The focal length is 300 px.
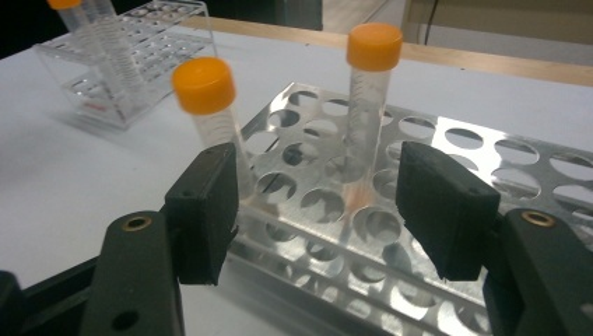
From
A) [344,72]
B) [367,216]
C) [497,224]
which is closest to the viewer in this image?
[497,224]

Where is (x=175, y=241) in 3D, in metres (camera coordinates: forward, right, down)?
(0.070, -0.028, 0.017)

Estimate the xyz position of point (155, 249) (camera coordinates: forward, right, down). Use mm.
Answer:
(61, -28, 16)

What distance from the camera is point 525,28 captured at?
46.84 inches

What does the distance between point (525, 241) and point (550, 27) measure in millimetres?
1534

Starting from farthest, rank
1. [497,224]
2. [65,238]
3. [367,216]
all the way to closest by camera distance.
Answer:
[65,238] → [367,216] → [497,224]

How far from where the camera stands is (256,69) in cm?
37.6

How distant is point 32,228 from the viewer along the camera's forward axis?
0.22 metres

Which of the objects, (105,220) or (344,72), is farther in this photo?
(344,72)

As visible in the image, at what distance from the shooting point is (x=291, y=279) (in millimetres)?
169

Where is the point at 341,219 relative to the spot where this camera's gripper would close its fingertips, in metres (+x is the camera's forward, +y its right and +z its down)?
(0.010, 0.010, 0.012)

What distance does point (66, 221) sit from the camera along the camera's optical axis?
22.0 centimetres

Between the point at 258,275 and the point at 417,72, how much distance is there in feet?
0.96

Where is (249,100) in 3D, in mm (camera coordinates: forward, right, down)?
(326, -49, -74)

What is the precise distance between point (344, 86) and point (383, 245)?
0.26m

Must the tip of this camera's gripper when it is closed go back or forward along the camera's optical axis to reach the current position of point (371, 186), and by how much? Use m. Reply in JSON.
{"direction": "forward", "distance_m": 0.022}

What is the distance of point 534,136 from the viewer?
10.26 inches

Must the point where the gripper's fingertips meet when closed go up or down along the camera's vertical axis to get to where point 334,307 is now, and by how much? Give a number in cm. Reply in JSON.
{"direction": "down", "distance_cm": 6.9}

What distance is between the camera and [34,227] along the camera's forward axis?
21.9cm

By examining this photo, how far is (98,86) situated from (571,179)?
13.18 inches

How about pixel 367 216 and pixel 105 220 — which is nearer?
pixel 367 216

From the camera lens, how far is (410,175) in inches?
3.77

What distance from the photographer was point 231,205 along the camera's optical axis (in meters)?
0.10

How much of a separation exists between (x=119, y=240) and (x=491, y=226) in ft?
0.28

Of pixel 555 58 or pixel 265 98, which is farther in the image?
pixel 555 58

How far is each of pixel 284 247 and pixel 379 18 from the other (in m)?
2.64

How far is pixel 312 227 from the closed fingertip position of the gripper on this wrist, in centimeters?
1.8
